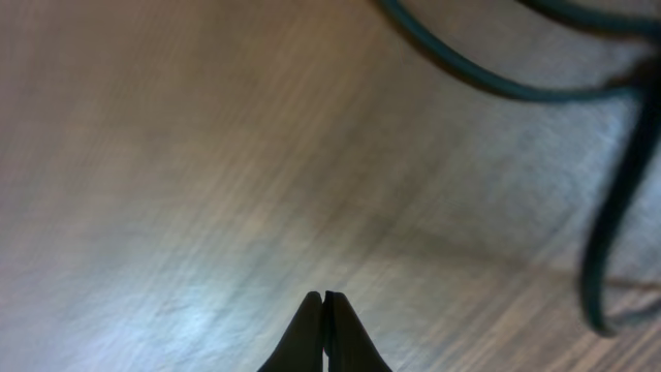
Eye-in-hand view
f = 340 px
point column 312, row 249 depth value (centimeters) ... 12.2
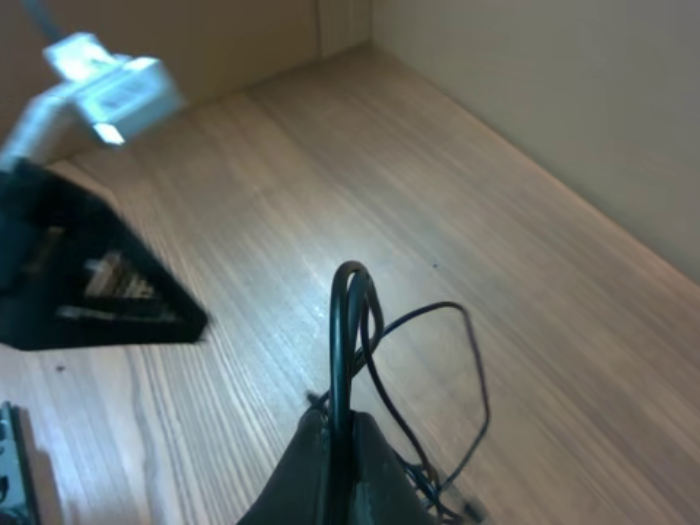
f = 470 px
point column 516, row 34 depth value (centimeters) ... 63.5
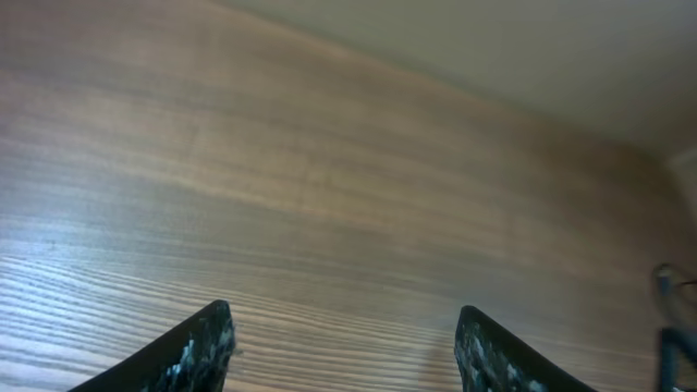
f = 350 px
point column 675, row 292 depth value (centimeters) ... 68.9
